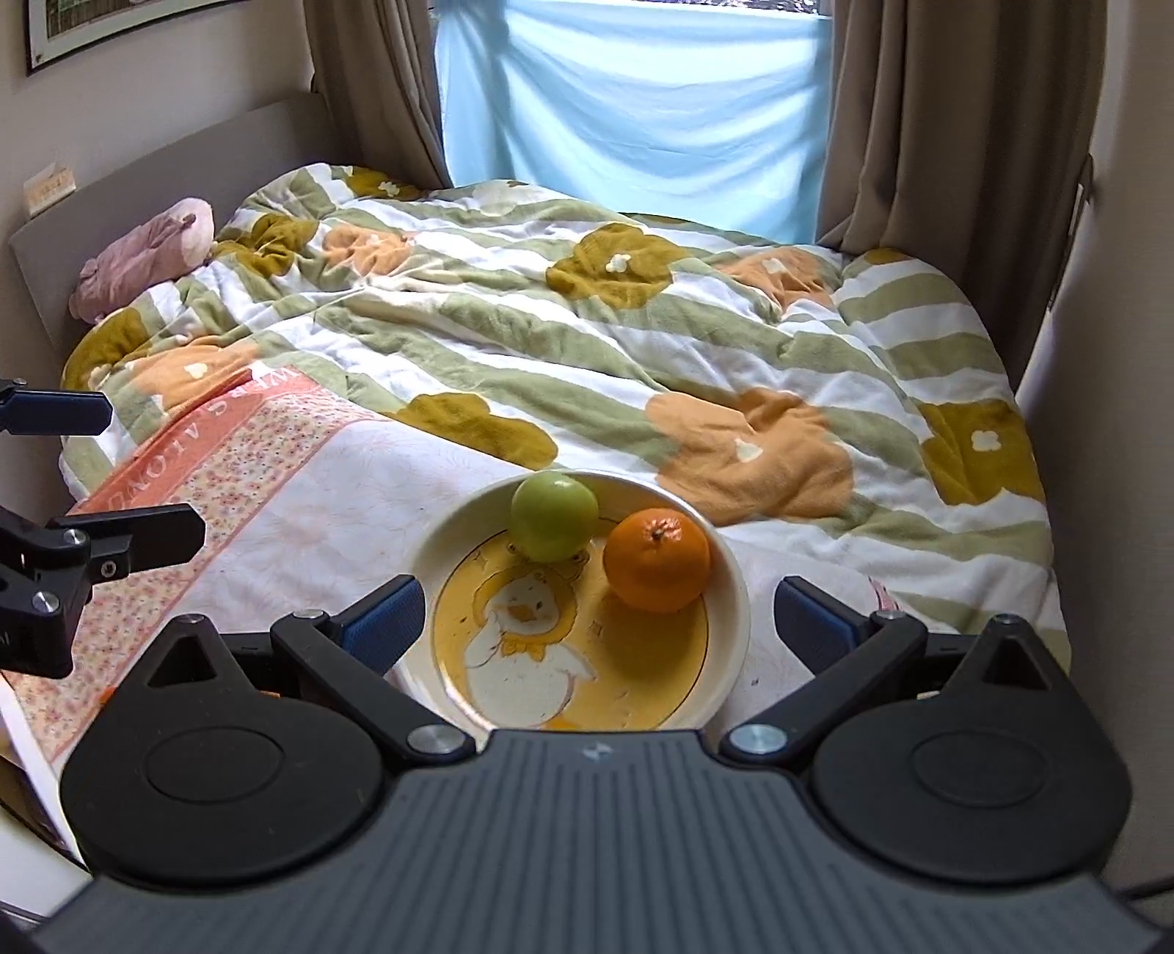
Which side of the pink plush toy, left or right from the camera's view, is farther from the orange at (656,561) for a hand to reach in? left
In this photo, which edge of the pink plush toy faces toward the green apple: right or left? right
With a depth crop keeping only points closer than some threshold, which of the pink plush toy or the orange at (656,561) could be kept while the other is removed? the orange
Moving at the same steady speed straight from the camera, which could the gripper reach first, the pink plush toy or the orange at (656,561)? the orange
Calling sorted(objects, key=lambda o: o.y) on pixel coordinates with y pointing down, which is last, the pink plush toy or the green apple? the green apple
